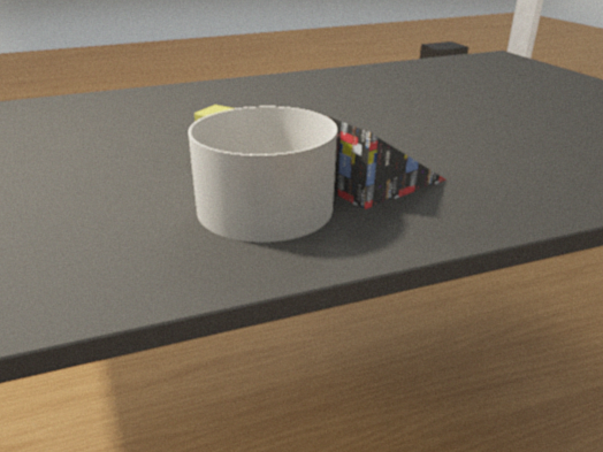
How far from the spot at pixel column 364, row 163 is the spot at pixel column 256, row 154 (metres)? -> 0.166 m
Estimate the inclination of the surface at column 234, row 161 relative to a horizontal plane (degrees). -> 90°
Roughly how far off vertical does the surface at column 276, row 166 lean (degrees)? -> 0°
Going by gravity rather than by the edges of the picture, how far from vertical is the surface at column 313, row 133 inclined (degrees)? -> 0°
